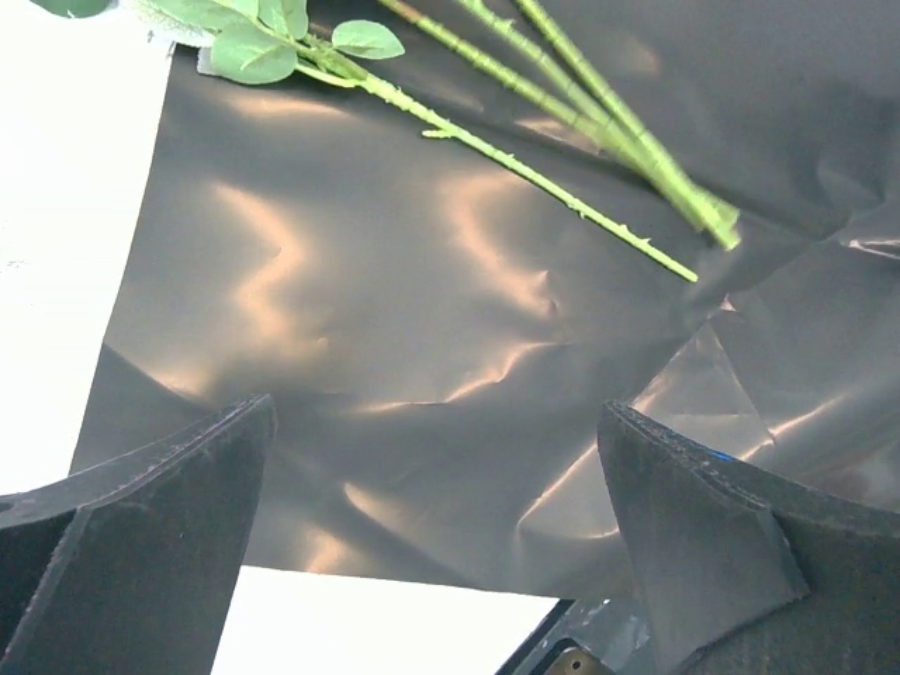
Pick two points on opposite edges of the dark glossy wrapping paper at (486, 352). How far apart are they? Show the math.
True span ≈ 28.9 cm
Edges: (486, 79), (486, 588)
Span in pixels = 588 − 79 = 509 px
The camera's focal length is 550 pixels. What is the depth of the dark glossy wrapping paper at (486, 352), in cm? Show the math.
Distance = focal length × true span ÷ span in pixels = 550 × 28.9 ÷ 509 = 31.2 cm
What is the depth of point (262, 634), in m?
0.305
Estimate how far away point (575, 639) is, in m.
0.357
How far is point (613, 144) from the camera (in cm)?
31.1
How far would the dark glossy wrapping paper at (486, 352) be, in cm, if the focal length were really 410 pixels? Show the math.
Distance = focal length × true span ÷ span in pixels = 410 × 28.9 ÷ 509 = 23.3 cm
